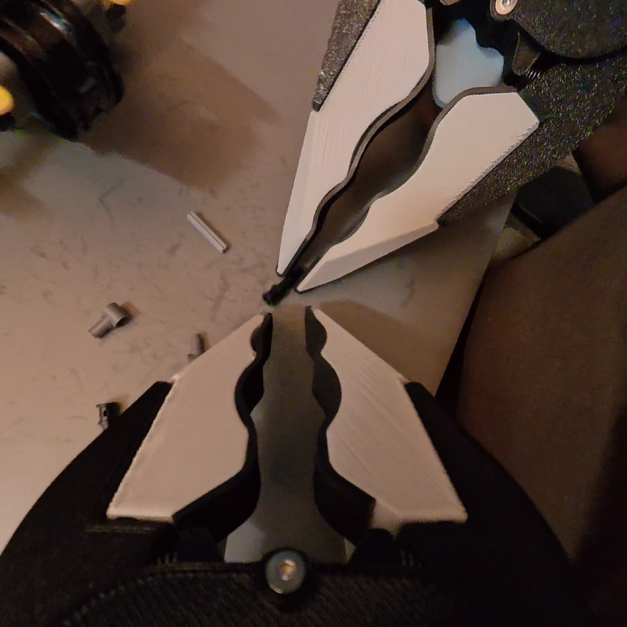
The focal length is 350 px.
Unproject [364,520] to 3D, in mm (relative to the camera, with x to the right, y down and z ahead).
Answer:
(10, 41, 64)

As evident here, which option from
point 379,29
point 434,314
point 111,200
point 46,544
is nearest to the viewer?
point 46,544

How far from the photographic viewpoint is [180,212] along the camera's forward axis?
0.17 m

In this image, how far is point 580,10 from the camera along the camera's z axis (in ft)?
0.38

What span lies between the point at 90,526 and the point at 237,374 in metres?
0.05

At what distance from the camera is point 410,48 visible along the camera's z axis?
12.7 cm

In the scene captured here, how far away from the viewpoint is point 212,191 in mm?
175

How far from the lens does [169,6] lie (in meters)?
0.20

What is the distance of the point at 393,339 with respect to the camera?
0.577 feet

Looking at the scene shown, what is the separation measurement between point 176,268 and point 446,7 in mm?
134

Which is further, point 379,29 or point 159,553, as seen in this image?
point 379,29

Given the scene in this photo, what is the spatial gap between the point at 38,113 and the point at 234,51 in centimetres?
13.3

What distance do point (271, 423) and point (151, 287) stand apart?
0.264 ft

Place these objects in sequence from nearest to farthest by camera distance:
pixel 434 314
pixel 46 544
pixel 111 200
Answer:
pixel 46 544
pixel 111 200
pixel 434 314

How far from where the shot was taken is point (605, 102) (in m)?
0.12

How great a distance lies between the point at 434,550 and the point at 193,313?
12.8 cm

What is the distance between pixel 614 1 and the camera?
0.11 meters

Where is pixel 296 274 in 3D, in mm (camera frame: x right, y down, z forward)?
(-9, -17, 169)

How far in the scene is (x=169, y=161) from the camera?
17.4cm

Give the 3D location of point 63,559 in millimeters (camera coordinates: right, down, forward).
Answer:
(-41, 40, 50)

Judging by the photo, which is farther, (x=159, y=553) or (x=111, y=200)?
(x=111, y=200)

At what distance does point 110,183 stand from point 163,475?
5.81 inches
